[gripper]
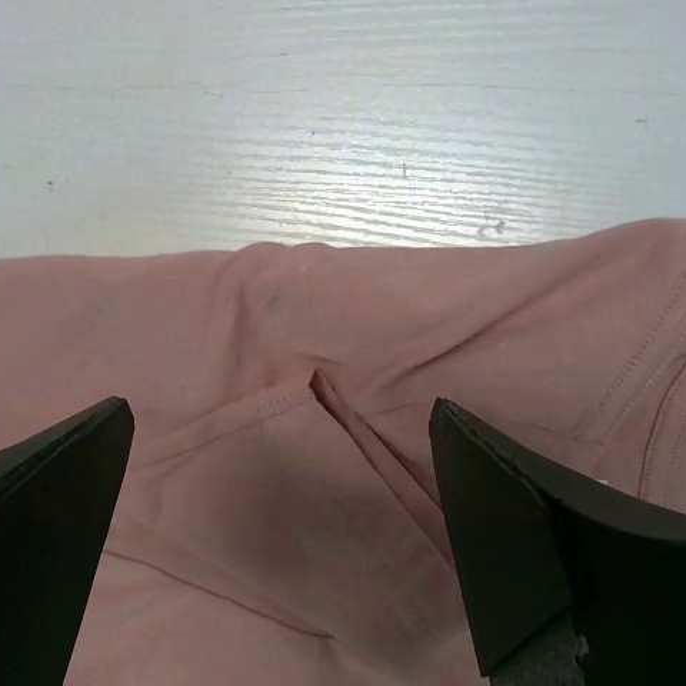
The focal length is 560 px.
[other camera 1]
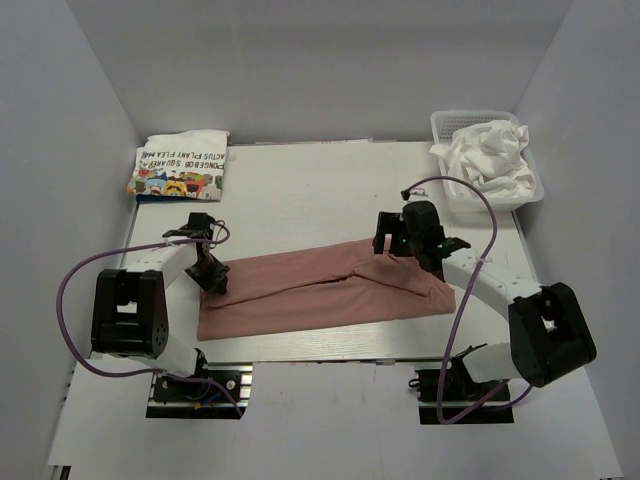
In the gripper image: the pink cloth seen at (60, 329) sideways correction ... left: 10cm
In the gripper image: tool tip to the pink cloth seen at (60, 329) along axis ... 8cm
